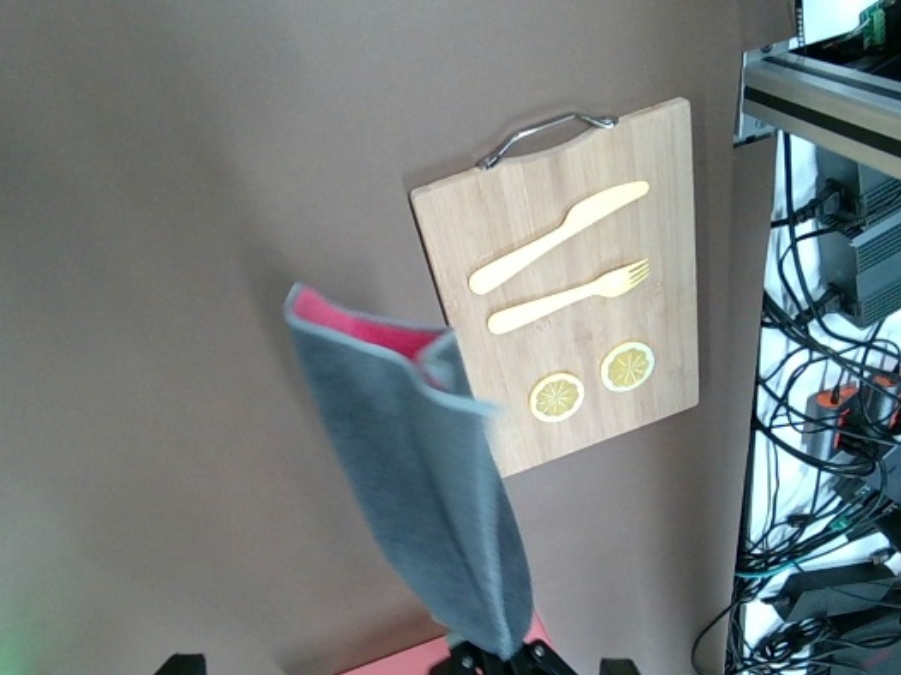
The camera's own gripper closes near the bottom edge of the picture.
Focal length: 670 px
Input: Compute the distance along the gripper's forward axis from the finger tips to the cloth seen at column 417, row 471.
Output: 14.2 cm.
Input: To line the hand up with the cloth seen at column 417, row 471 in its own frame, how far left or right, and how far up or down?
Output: Left by 0.4 cm; up by 2.6 cm.
